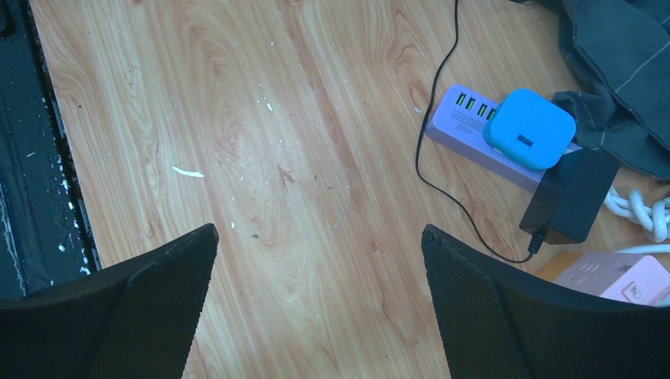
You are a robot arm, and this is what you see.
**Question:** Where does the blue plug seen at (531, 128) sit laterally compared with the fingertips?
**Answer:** 178mm right

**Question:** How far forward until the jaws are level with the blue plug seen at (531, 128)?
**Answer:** About 147mm

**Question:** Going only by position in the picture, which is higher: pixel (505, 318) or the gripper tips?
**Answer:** The gripper tips

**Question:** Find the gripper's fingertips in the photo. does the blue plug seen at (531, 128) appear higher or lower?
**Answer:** Higher

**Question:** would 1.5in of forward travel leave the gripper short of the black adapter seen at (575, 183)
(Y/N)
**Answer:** Y

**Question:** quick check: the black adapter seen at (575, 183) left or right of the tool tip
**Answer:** Right

